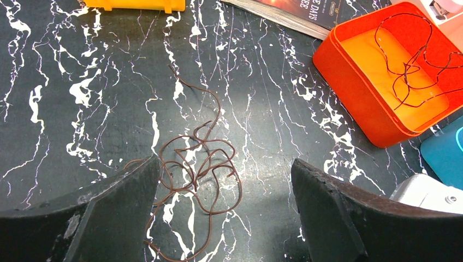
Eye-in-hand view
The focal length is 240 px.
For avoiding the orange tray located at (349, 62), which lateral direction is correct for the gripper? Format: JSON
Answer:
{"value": "left"}
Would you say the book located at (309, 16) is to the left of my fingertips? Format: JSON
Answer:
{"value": false}
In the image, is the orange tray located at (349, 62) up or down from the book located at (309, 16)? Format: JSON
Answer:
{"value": "down"}
